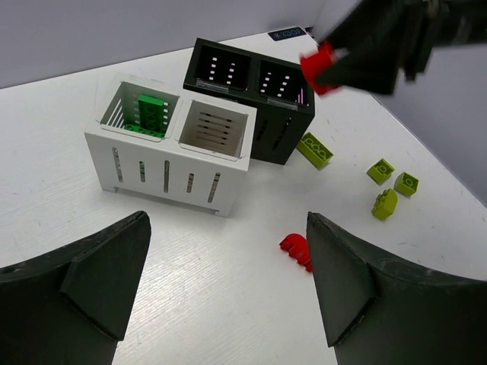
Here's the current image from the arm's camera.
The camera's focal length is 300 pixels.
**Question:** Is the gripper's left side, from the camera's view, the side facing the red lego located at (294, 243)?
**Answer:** no

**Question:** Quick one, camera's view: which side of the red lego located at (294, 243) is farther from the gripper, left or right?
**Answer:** right

